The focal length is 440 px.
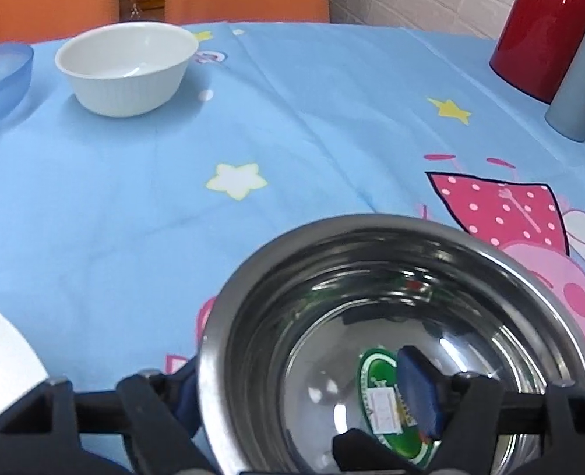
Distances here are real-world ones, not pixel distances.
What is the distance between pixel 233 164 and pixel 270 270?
155 mm

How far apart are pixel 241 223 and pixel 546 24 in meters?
0.48

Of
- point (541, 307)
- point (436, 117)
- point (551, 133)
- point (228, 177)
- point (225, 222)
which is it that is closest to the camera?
point (541, 307)

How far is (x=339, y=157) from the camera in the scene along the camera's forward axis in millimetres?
309

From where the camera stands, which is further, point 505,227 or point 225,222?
point 505,227

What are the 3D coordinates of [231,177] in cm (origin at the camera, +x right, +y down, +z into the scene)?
(-4.0, -3.9, 27.8)

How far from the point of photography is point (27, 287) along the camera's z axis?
197mm

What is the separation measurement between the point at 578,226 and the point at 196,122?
32.2cm

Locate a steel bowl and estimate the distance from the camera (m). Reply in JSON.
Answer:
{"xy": [387, 328], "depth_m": 0.180}

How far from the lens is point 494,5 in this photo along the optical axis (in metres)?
0.63

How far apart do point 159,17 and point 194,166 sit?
38.03 inches

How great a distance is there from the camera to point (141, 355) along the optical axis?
7.27 inches

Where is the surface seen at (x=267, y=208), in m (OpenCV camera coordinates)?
(-0.015, -0.018, 0.264)

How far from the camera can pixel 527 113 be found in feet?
1.45

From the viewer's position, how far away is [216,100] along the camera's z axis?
34.1cm

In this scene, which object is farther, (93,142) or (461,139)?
(461,139)

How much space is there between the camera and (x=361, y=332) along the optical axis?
0.580 feet

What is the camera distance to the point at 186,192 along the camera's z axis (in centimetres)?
26.3

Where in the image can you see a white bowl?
[129, 67]
